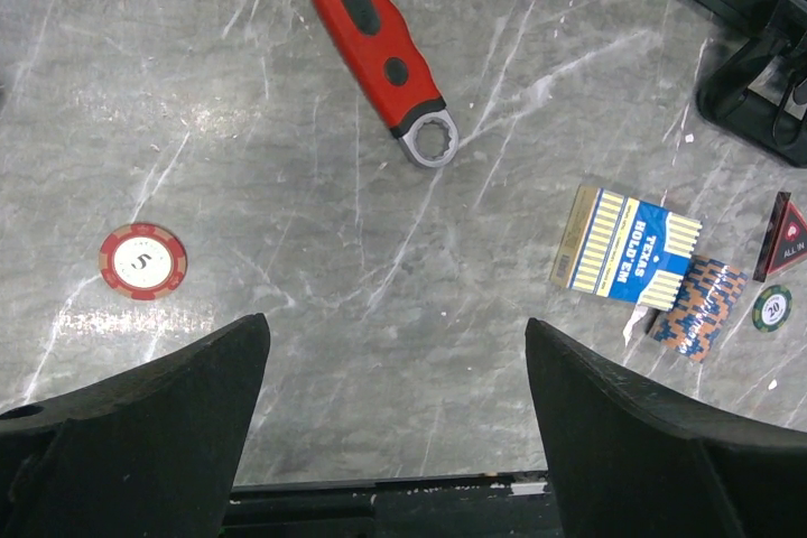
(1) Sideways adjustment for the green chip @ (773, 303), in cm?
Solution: 29.9 cm to the right.
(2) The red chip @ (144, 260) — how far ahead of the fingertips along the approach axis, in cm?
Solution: 7.7 cm.
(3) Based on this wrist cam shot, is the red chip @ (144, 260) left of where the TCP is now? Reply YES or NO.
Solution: YES.
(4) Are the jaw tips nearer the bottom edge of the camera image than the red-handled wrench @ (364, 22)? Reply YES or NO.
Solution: YES.
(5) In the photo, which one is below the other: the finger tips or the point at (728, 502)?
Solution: The point at (728, 502).
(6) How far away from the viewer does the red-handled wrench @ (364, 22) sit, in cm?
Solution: 23.6 cm.
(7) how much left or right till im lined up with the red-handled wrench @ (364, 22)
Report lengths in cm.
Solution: 2.0 cm to the left.
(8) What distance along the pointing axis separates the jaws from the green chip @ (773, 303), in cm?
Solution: 15.0 cm.
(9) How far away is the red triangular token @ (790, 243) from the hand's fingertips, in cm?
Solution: 37.6 cm.
